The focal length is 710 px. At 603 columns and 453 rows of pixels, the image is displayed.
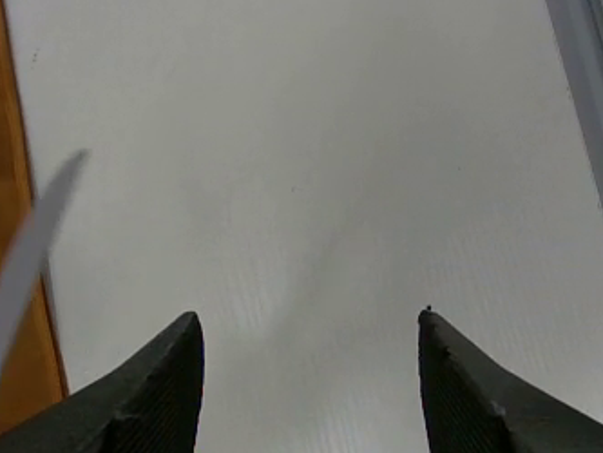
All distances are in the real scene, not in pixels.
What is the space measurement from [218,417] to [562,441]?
0.325m

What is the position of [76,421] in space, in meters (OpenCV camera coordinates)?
(-0.028, 0.025, 0.090)

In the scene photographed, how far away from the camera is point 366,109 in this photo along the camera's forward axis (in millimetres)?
353

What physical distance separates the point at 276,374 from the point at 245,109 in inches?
5.54

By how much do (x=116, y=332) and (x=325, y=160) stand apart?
0.159 meters

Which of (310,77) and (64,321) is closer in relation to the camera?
(310,77)

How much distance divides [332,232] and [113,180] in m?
0.136

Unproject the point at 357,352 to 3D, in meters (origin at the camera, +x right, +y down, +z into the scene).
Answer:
(0.028, 0.063, 0.356)

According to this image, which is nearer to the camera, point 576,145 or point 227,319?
point 576,145

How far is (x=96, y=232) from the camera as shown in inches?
16.28

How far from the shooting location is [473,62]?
0.334 meters

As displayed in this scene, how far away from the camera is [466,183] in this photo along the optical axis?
0.336 metres

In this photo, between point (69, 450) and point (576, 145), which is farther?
point (576, 145)

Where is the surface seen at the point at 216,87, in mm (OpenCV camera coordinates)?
(-46, -75, 384)

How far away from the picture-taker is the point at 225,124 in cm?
38.2

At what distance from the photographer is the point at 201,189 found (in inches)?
15.27

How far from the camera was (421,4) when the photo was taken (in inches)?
13.51

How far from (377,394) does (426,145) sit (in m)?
0.125

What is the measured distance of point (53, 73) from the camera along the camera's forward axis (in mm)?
424

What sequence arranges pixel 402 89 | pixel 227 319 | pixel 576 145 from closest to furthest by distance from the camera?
pixel 576 145 → pixel 402 89 → pixel 227 319

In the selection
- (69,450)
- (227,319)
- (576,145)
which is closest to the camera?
(69,450)

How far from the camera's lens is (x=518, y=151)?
32.7cm

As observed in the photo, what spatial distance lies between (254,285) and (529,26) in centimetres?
18.7
